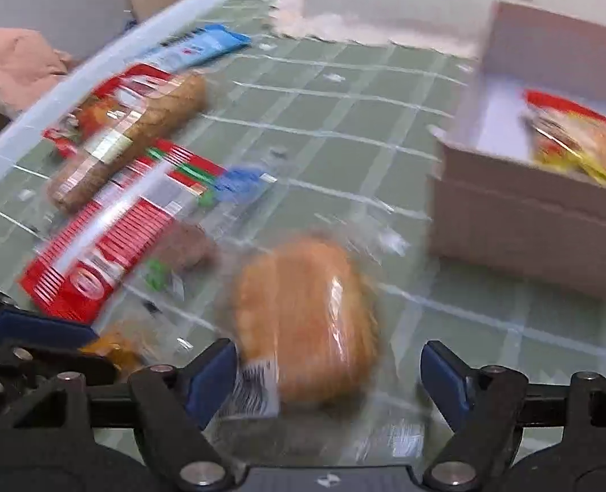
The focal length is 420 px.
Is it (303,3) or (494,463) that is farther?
(303,3)

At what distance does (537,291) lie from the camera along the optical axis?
18.2 cm

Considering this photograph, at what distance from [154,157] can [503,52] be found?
0.886 ft

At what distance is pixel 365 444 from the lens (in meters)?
0.15

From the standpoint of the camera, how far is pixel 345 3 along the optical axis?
387 millimetres

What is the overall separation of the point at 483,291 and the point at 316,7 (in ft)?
1.18

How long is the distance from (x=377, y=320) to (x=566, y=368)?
91mm

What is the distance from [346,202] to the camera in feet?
0.78

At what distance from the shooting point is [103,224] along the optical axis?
23.8 cm

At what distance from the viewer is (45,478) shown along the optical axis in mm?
49

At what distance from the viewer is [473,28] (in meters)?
0.33

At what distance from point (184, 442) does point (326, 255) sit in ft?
0.32

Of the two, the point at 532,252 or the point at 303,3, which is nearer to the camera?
the point at 532,252

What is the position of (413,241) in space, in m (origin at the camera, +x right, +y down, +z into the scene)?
(0.057, -0.002, 0.214)

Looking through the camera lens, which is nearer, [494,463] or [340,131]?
[494,463]

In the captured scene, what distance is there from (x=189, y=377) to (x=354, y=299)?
0.07m

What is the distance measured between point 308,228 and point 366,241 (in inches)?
1.31

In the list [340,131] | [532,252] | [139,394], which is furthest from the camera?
[340,131]

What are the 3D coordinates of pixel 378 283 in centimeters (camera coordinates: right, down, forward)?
(3.6, 1.8, 20.2)

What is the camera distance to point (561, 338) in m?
0.17

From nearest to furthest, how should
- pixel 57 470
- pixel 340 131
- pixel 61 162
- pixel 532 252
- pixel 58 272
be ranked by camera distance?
pixel 57 470
pixel 532 252
pixel 58 272
pixel 340 131
pixel 61 162

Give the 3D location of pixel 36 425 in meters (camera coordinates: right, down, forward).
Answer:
(-0.055, 0.036, 0.069)

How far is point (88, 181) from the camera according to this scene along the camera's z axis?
262mm
